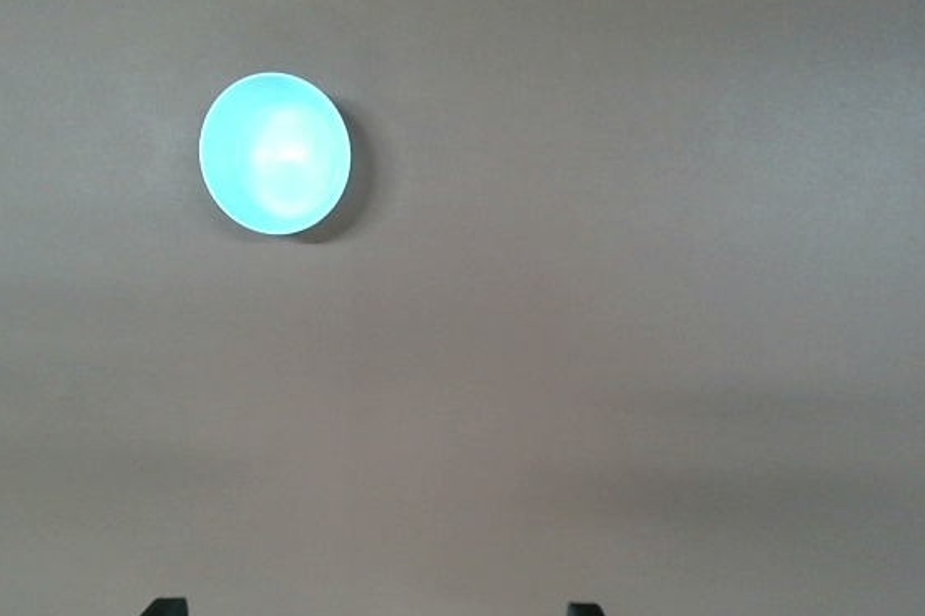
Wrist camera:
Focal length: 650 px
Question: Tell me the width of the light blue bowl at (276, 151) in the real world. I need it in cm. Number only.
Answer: 11.9

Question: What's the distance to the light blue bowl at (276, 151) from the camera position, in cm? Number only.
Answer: 53.4

